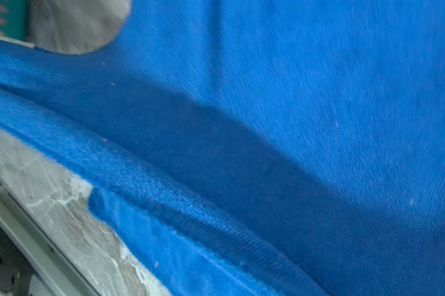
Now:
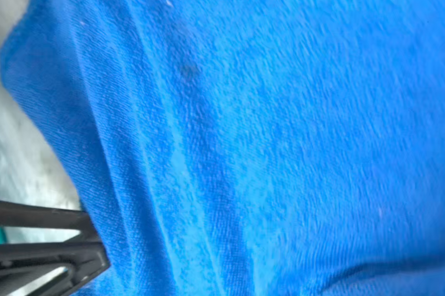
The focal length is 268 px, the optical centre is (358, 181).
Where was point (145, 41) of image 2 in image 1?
out of view
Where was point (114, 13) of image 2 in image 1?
out of view
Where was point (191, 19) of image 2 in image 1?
out of view
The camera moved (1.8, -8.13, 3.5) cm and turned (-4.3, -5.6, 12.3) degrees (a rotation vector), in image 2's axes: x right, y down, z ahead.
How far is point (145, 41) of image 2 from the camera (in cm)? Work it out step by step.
In image 1: out of view, so can't triangulate
Estimated depth: about 10.6 cm
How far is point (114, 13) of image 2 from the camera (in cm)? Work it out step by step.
In image 1: out of view, so can't triangulate
Estimated depth: about 11.2 cm
